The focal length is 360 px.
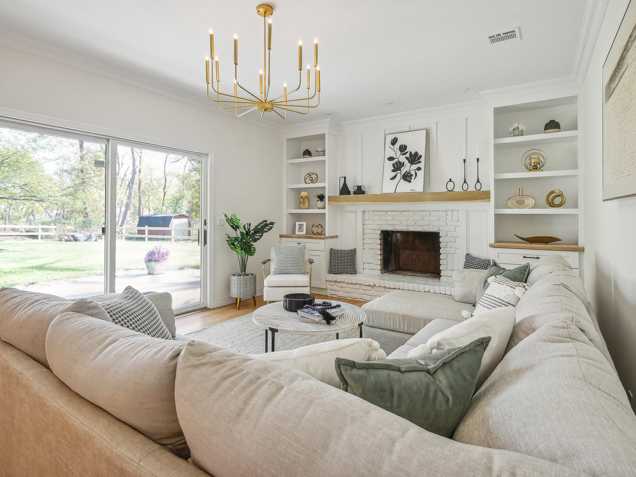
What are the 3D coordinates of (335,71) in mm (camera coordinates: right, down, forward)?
(172, -1650, 3545)

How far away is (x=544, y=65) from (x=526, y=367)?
11.9 feet

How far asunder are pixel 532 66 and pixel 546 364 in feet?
11.9

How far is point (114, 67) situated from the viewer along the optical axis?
3422 mm

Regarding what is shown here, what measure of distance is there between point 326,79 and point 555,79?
2.38 metres

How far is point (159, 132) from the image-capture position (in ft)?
13.1

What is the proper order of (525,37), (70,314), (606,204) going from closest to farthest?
(70,314) < (606,204) < (525,37)

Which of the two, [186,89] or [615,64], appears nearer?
[615,64]

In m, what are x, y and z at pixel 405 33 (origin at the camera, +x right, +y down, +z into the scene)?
(0.69, -1.61, 2.83)

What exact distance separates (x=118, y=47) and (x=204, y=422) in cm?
338

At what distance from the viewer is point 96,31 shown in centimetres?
277

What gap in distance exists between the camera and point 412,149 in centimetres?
493

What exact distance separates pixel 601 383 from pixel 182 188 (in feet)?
14.3

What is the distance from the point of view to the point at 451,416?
0.77 metres

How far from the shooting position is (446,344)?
46.2 inches

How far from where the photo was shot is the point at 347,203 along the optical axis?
17.3 feet

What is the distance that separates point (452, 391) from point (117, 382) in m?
0.79

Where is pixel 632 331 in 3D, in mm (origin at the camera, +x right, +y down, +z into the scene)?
(1401, 416, 1604)

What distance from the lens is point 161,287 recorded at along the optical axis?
4.18m

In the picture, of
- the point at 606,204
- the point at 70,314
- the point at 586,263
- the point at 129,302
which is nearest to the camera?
the point at 70,314

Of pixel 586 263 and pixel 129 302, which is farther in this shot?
pixel 586 263

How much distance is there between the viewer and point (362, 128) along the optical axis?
17.6 ft

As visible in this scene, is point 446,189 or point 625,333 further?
point 446,189
